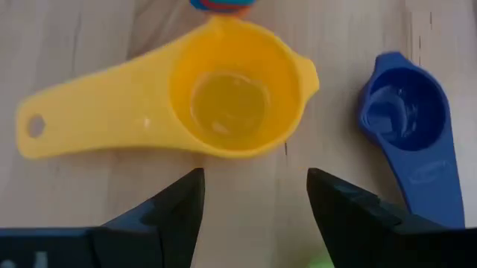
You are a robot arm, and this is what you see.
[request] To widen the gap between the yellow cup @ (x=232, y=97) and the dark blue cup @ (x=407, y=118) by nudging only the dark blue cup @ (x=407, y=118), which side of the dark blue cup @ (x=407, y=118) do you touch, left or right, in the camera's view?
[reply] Left
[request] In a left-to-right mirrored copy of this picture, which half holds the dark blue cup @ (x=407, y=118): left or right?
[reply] Left
